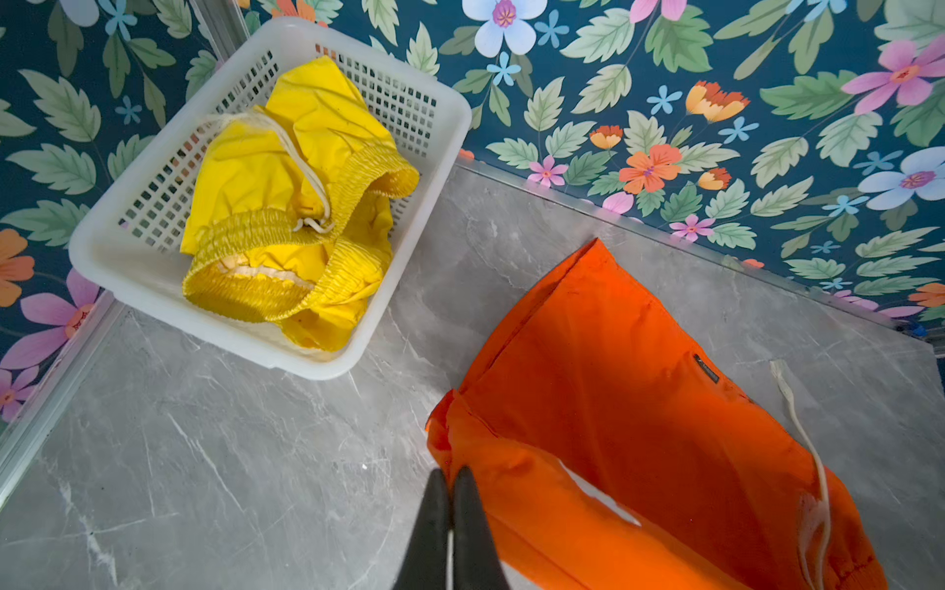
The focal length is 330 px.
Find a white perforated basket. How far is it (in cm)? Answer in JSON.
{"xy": [126, 238], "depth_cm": 29.9}
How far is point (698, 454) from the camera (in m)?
0.412
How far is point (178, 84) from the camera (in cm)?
42.3
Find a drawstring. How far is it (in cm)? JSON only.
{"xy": [257, 119], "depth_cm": 33.8}
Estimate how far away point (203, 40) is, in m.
0.440
